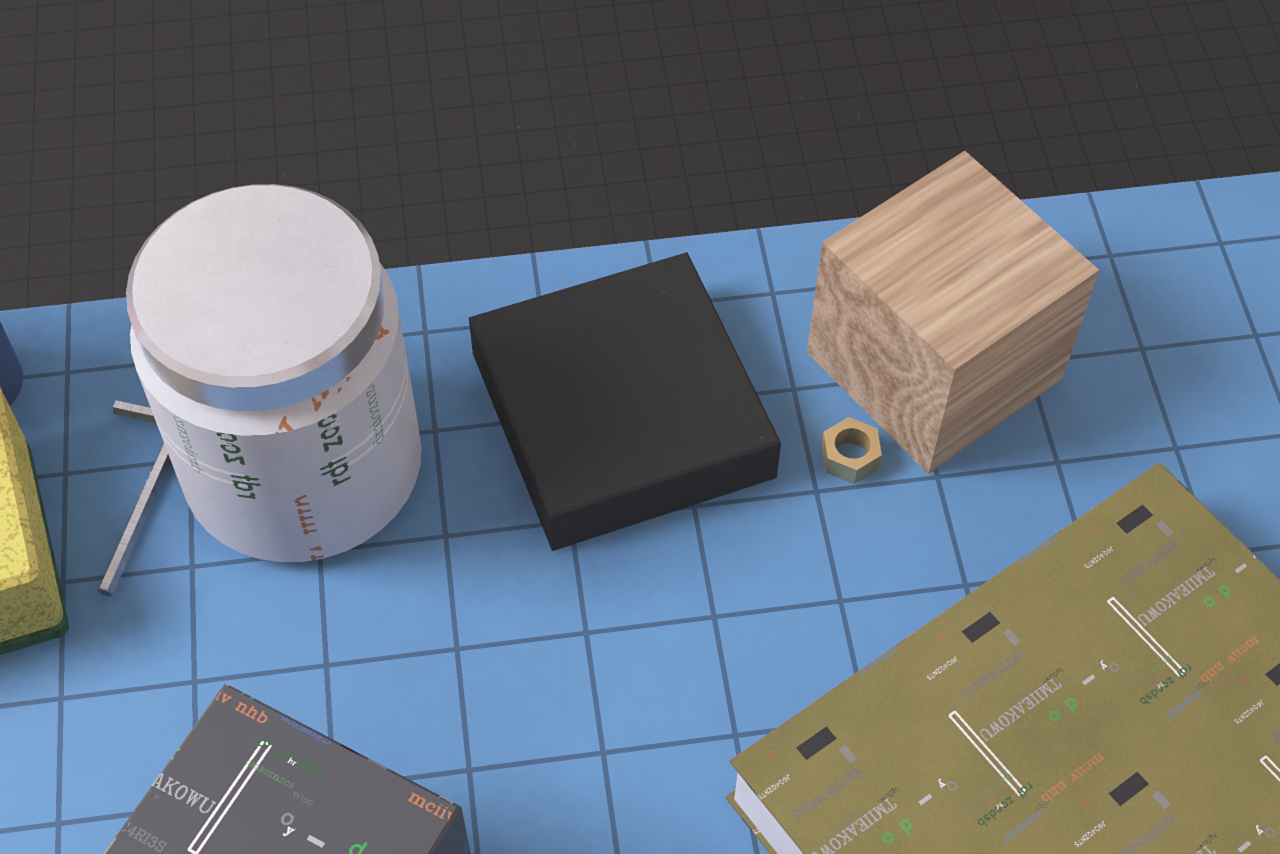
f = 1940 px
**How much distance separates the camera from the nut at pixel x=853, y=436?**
22.8 inches

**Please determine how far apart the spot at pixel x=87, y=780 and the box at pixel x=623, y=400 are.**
7.2 inches

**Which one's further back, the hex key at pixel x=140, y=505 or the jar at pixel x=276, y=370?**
The hex key

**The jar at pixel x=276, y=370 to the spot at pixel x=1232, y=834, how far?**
10.5 inches

